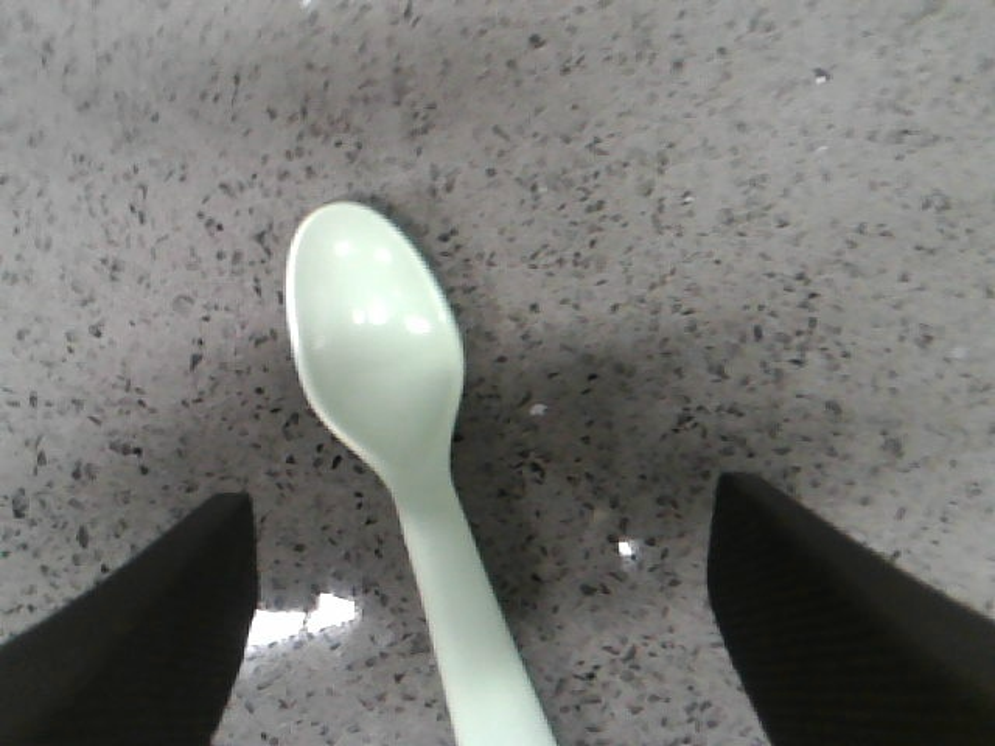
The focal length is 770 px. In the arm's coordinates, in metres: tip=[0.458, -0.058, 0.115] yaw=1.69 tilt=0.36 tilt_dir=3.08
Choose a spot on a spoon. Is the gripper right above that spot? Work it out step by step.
Spoon: at (375, 334)
Where the gripper would land: (460, 472)
Offset right in the image ≈ -0.019 m
Offset up in the image ≈ 0.030 m
Image right, in the arm's axes = (cos(yaw), sin(yaw)) = (cos(1.69), sin(1.69)) = (-0.119, 0.993)
Image up, in the arm's axes = (-sin(yaw), cos(yaw)) = (-0.993, -0.119)
Move = offset right × image right + offset up × image up = -0.019 × (-0.119, 0.993) + 0.030 × (-0.993, -0.119) = (-0.028, -0.022) m
Target = tip + move = (0.458, -0.058) + (-0.028, -0.022) = (0.430, -0.080) m
Length of the move = √((-0.028)² + (-0.022)²) = 0.036 m
Lined up (within 0.02 m)? 0.036 ≥ 0.02, so no
